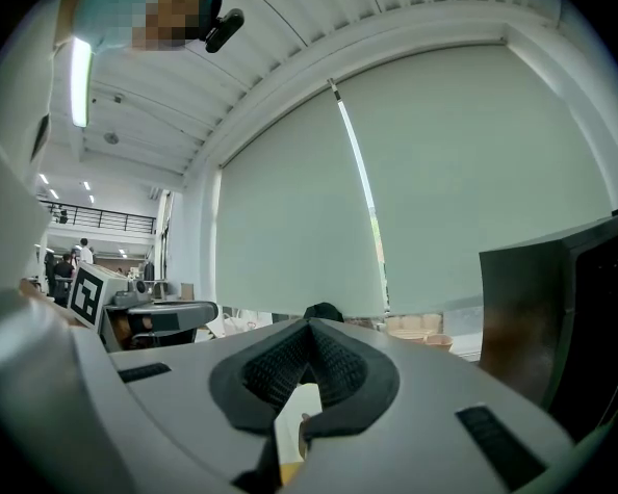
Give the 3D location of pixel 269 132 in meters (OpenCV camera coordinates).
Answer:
(-0.392, -1.128, 1.324)

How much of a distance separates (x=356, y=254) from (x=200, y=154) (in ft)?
7.554

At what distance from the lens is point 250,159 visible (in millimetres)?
1449

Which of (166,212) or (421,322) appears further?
(166,212)

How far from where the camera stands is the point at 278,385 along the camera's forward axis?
0.222 feet

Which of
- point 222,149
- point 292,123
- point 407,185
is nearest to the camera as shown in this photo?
point 407,185

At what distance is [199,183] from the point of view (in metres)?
1.764

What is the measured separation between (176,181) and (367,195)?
9.635ft

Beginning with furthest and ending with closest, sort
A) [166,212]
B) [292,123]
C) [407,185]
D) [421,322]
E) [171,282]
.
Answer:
[166,212] → [171,282] → [292,123] → [421,322] → [407,185]

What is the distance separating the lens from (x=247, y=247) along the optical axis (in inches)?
52.75

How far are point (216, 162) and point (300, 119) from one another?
51.85 inches

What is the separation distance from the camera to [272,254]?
1.176m

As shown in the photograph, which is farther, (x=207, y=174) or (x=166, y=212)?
(x=166, y=212)

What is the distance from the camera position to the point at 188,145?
160.0 cm

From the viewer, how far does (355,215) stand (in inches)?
33.90

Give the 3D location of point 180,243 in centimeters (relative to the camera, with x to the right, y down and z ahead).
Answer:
(-194.9, -3.2, 202.0)

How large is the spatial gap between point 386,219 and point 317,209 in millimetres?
430

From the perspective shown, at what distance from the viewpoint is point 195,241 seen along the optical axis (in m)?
1.627

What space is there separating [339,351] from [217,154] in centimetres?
233.5

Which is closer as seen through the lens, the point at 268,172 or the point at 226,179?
the point at 268,172

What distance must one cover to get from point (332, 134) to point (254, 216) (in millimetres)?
906

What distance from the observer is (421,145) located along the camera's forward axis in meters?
0.646

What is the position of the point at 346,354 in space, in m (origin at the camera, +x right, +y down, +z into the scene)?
(0.018, 0.051, 0.066)
